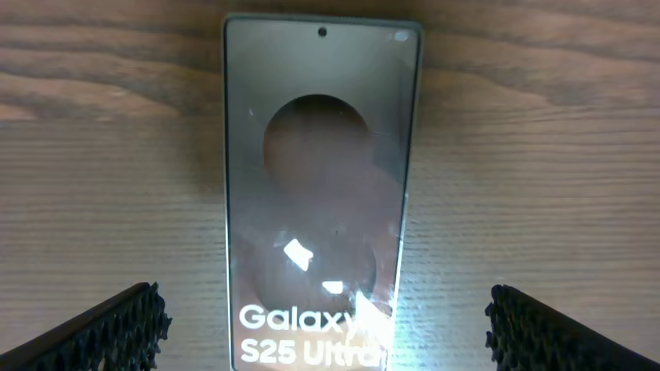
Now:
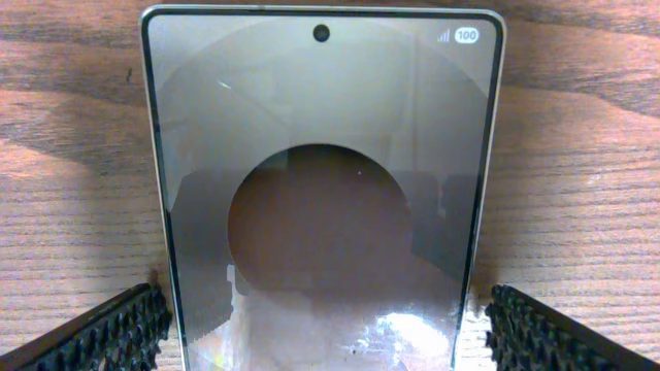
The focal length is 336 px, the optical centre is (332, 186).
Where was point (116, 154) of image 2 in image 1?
[194, 102]
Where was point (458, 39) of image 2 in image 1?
[396, 38]
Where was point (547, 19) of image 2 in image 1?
[453, 31]
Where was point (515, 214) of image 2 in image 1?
[435, 150]
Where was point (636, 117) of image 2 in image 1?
[508, 91]
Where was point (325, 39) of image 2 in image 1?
[324, 35]
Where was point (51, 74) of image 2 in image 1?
[160, 51]
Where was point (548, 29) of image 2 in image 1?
[453, 37]
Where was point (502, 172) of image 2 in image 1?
[429, 122]
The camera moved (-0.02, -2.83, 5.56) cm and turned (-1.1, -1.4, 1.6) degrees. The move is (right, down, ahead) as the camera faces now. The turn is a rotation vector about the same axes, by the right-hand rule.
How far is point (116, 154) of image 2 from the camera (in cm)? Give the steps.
Match in image 1: (194, 102)
Lens distortion: small
Corrected for the turn = (194, 102) rotated by (1.1, 1.4, -1.6) degrees = (200, 100)
Disparity in x = 200 - 116 = 84 px
Pixels from centre = 200 - 332 = -132 px
Depth = (focal length × move right - pixels from centre × move ahead) / disparity = (336 × (-0.02) - (-132) × 5.56) / 84 = (-6.72 - (-733.92)) / 84 = 727.2 / 84 = 8.7 cm
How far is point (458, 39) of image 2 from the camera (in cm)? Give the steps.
Match in image 1: (396, 38)
Lens distortion: small
Corrected for the turn = (396, 38) rotated by (1.1, 1.4, -1.6) degrees = (401, 28)
Disparity in x = 401 - 458 = -57 px
Pixels from centre = 401 - 332 = 69 px
Depth = (focal length × move right - pixels from centre × move ahead) / disparity = (336 × (-0.02) - 69 × 5.56) / (-57) = (-6.72 - 383.64) / (-57) = -390.36 / (-57) = 6.8 cm
